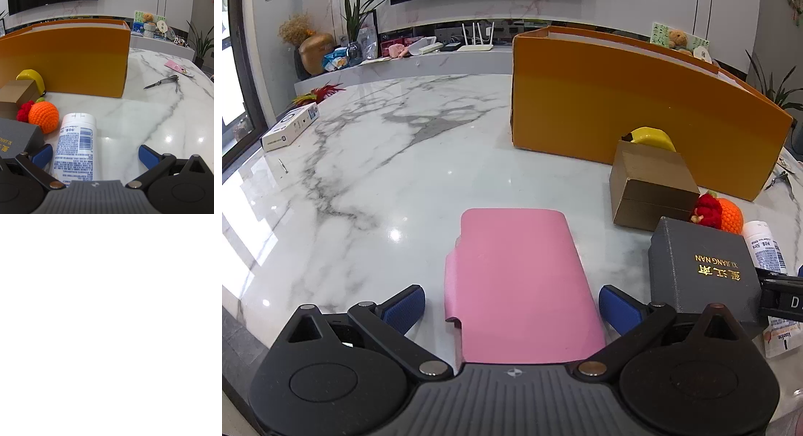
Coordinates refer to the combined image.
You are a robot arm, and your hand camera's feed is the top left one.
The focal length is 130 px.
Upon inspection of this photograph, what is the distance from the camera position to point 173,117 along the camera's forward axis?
0.192m

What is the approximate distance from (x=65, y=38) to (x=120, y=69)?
3.58 inches

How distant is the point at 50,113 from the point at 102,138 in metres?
0.069

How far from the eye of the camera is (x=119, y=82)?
7.95 inches

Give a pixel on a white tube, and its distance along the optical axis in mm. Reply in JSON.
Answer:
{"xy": [76, 146], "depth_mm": 119}

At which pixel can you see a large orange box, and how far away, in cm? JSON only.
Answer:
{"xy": [63, 57], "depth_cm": 18.1}

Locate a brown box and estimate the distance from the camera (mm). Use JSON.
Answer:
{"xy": [13, 98], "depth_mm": 141}

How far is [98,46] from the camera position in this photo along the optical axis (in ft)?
0.549

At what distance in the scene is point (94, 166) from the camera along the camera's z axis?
0.370ft

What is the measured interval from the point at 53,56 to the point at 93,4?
1542 mm

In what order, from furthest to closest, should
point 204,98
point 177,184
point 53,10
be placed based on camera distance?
point 53,10 > point 204,98 > point 177,184

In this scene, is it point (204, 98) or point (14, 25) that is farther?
point (14, 25)

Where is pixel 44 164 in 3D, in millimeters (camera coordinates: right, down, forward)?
(-57, 53, 104)

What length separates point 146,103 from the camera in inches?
8.41

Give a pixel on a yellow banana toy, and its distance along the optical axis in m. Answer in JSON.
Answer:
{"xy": [33, 77], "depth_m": 0.182}

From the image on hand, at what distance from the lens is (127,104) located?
20.9cm

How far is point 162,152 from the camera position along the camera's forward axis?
144 mm

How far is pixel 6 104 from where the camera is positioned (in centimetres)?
13.7

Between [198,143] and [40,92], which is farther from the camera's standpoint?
[40,92]

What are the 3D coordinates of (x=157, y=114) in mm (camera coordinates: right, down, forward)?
(78, 11, 194)

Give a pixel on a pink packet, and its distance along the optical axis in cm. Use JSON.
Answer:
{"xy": [176, 67], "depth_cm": 38.1}

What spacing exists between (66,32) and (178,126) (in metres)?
0.210
